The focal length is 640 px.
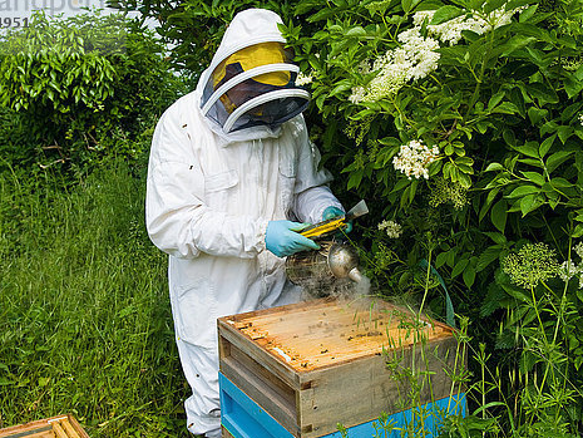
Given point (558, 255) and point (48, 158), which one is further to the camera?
point (48, 158)

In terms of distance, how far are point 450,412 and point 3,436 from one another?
2.14 meters

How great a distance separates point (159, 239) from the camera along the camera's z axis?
2831mm

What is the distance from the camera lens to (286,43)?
8.78 feet

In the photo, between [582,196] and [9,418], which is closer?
[582,196]

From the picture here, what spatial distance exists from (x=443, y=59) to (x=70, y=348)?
2872 mm

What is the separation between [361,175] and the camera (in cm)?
245

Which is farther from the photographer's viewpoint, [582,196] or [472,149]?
[472,149]

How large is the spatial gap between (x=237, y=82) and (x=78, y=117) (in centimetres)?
489

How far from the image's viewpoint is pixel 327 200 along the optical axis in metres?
3.03

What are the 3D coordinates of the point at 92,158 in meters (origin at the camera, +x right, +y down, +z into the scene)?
(-2.12, -0.64, 6.85)

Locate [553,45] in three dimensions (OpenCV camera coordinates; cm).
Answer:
(73, -48, 175)

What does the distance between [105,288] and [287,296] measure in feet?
5.87

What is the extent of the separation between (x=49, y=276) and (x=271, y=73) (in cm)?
276

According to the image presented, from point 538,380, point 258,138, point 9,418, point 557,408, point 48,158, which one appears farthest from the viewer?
point 48,158

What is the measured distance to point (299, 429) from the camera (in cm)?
188

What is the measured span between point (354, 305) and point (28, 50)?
17.8 feet

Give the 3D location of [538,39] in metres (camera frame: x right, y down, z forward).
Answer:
(0.65, -0.47, 1.65)

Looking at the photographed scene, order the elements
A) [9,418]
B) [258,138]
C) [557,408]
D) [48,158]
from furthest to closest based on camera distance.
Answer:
[48,158], [9,418], [258,138], [557,408]

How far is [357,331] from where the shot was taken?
2208mm

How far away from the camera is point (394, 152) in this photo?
1.90 m

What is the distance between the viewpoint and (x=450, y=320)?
223cm

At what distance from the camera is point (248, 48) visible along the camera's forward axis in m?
2.61
